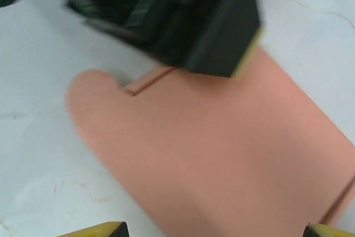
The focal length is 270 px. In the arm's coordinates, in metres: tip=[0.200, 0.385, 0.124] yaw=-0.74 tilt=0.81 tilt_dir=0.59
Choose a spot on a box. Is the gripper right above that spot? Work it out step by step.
Box: pixel (227, 173)
Spot straight below the gripper: (190, 232)
Gap right in the image ≈ 0.021 m
Gap up in the image ≈ 0.033 m
Image right, in the arm's axes = (cos(yaw), sin(yaw)) = (cos(-0.74), sin(-0.74)) = (0.738, -0.674)
Image up, in the arm's axes = (-sin(yaw), cos(yaw)) = (0.674, 0.738)
Move = gap right * image right + gap up * image up = 0.021 * (0.738, -0.674) + 0.033 * (0.674, 0.738) = (0.038, 0.010) m
New position = tip + move = (0.200, 0.385) + (0.038, 0.010) = (0.238, 0.395) m
Distance to move = sqrt(0.038^2 + 0.010^2) = 0.039 m
Lined up (within 0.02 m)? 0.039 >= 0.02, so no
